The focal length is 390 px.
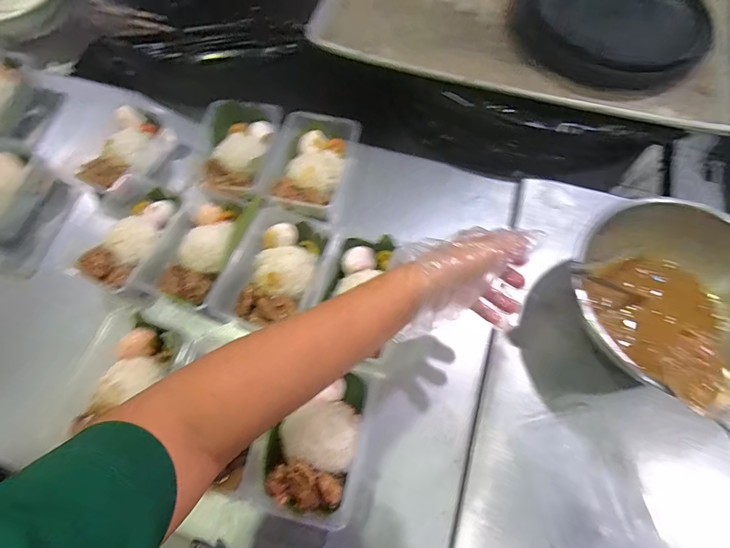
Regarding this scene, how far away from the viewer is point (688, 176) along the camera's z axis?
676mm

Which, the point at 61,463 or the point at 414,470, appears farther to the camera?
the point at 414,470

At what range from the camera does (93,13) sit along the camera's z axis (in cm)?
77.1

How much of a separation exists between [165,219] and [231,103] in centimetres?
21.7

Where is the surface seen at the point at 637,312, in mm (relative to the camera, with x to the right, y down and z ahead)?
(353, 50, 501)

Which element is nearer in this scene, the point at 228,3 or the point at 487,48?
the point at 487,48

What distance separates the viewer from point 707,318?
0.486m

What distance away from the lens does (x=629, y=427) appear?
1.499 feet

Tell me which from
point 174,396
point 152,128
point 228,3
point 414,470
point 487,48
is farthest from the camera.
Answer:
point 228,3

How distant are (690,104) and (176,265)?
77.6 cm

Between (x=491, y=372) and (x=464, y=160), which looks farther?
(x=464, y=160)

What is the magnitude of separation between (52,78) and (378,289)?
2.782 feet

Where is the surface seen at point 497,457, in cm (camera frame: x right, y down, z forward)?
(15.9, 22.0, 46.3)

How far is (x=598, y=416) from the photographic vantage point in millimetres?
465

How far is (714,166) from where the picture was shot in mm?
713

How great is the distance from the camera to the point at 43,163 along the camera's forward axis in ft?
2.091

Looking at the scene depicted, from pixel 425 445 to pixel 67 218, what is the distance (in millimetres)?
658

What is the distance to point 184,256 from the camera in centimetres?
55.1

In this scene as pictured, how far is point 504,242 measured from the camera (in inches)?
13.52

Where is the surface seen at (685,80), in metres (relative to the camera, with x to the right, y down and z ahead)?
(0.470, -0.284, 0.567)

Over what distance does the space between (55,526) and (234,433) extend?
10.5cm

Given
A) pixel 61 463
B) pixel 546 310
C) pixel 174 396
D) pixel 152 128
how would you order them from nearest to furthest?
pixel 61 463, pixel 174 396, pixel 546 310, pixel 152 128

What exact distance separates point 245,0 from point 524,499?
46.09 inches
